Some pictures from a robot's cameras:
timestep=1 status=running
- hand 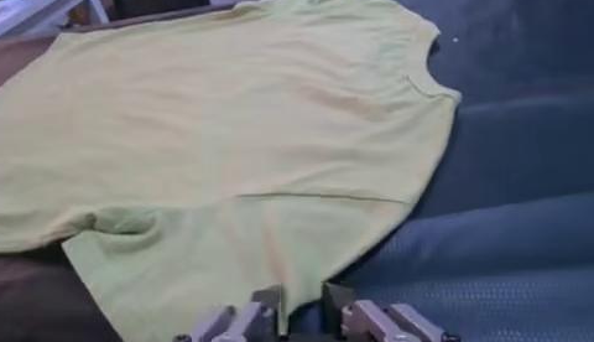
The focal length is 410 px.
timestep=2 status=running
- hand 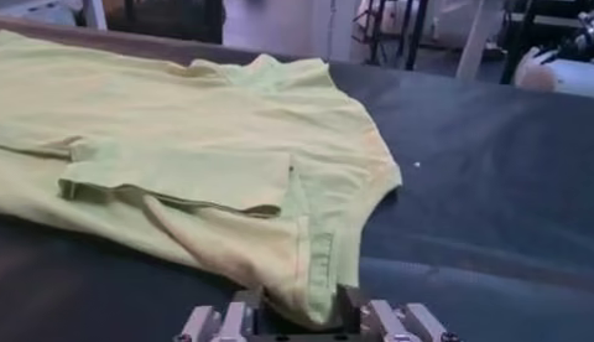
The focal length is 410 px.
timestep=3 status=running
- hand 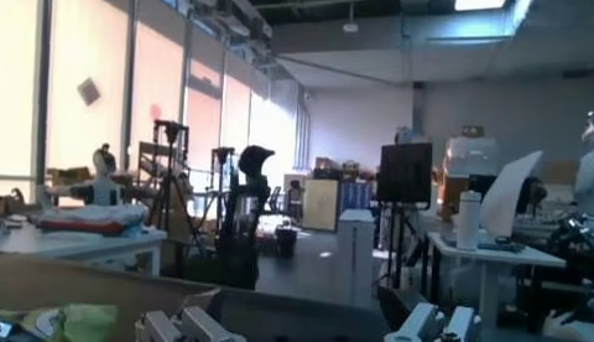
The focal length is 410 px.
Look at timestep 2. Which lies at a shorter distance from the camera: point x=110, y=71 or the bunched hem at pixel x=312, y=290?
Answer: the bunched hem at pixel x=312, y=290
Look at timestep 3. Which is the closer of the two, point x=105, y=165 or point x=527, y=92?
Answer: point x=105, y=165
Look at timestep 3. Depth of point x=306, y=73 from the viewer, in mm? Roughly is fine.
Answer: 7907 millimetres
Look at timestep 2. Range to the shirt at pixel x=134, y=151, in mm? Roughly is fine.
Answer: 332 millimetres
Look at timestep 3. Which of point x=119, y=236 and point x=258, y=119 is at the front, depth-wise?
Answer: point x=119, y=236
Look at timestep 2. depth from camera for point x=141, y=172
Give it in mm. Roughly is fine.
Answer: 306 millimetres
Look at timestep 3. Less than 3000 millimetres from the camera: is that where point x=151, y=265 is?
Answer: yep
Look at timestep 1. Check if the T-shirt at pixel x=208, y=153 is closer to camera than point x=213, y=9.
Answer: yep
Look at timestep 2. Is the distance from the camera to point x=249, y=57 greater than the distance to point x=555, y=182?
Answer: yep
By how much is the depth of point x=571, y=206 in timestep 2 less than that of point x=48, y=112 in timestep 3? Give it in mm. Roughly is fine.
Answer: 3917 millimetres
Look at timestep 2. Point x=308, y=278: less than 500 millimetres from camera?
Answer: yep
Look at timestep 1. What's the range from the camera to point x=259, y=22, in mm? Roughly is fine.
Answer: 577 millimetres
